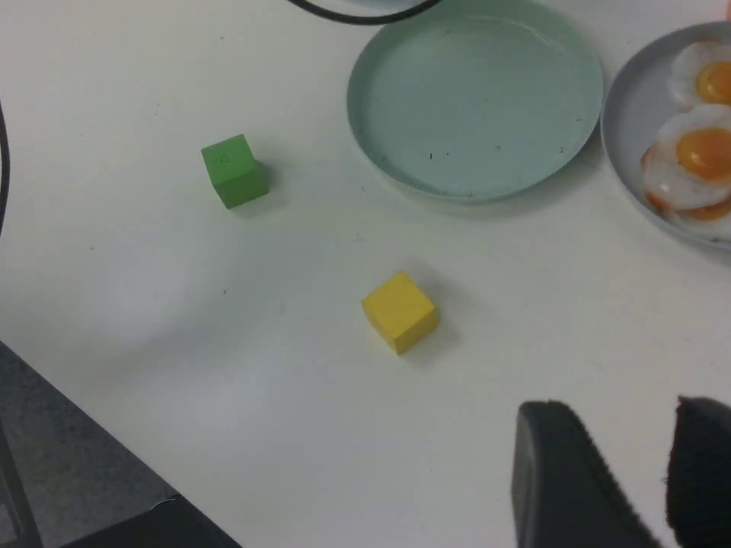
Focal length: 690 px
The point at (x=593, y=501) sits 0.085 meters from the camera.
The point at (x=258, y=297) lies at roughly 0.492 meters from the camera.
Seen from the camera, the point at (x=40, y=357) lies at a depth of 0.494 meters.
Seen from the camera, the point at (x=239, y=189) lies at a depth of 0.510 meters.
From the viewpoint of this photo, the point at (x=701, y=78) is 0.504 meters away.
